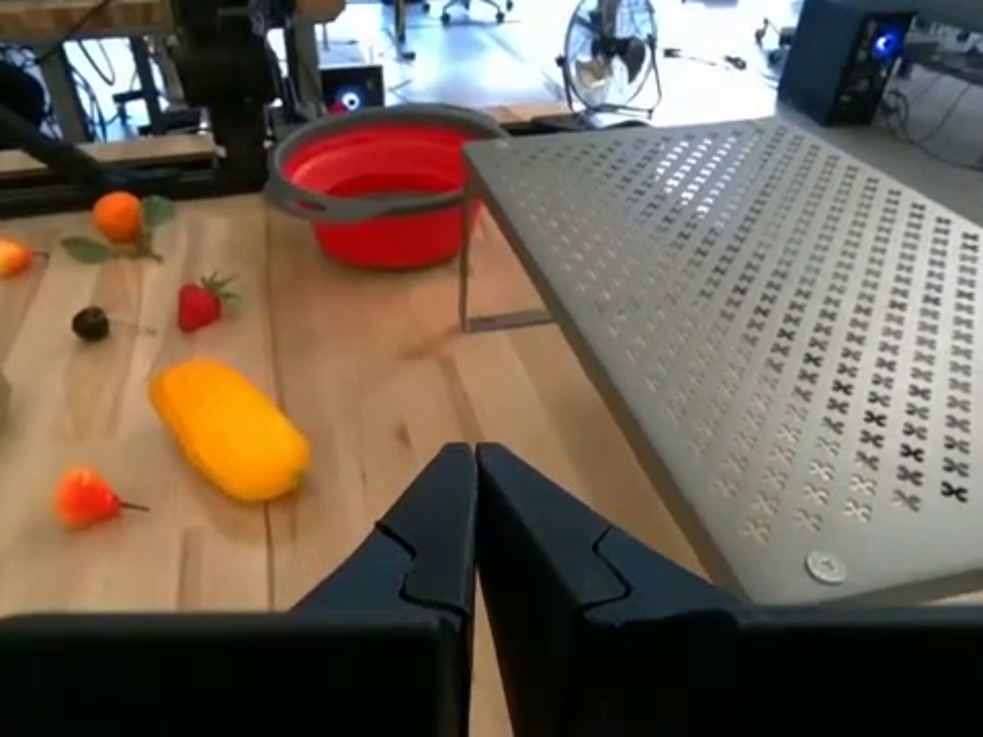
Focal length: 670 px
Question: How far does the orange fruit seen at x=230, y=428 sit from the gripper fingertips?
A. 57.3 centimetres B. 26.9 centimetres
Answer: B.

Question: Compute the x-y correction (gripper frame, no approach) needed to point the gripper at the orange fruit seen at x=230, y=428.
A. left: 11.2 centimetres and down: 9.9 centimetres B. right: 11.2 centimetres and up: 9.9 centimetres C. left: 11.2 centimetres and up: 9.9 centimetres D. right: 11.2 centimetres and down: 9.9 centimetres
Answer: A.

